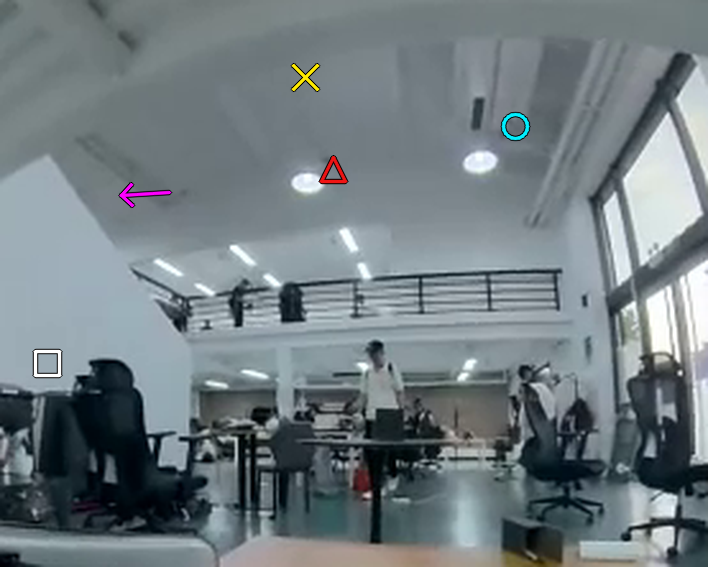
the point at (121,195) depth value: 7.27 m
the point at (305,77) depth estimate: 5.53 m
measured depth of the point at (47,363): 2.82 m
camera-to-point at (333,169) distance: 7.25 m
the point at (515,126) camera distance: 5.80 m
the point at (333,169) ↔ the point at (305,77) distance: 1.95 m
